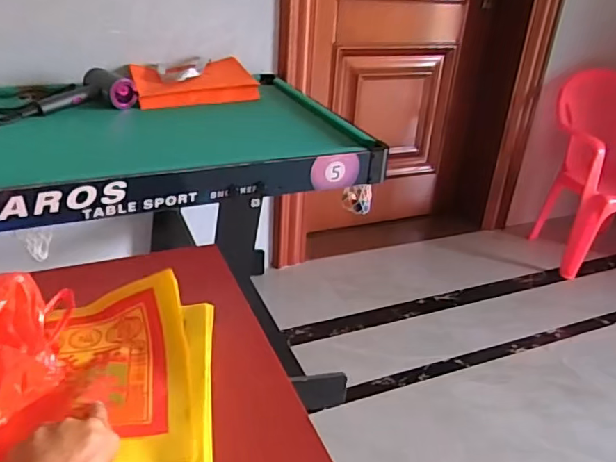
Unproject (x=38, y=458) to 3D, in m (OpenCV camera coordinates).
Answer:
(-0.200, 0.168, 0.389)

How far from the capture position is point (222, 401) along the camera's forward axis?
1.897 feet

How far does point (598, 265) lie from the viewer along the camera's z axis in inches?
82.89

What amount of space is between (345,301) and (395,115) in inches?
30.28

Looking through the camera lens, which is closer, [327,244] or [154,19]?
[154,19]

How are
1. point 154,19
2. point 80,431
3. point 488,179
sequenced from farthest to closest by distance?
point 488,179 > point 154,19 > point 80,431

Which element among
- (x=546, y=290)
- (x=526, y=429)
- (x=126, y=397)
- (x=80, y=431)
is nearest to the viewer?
(x=80, y=431)

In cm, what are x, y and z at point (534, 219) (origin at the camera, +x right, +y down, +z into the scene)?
(95.1, -5.0, 220.8)

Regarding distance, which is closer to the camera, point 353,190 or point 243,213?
point 243,213

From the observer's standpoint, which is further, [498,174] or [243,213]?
[498,174]

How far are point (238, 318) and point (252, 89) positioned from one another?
786 mm

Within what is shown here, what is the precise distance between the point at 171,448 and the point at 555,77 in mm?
2142

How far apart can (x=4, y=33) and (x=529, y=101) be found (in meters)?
1.696

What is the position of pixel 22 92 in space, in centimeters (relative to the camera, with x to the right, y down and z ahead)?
(-67.5, -32.7, 124.1)

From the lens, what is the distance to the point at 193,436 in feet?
1.616

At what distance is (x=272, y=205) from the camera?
5.649ft

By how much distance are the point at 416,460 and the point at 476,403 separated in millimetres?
264

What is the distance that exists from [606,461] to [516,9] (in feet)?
4.862

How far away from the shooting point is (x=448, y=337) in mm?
1718

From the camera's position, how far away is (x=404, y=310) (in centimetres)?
169.9

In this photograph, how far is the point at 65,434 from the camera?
41.2cm

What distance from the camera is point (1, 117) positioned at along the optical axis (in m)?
1.123

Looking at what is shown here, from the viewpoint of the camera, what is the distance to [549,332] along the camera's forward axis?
1.669m
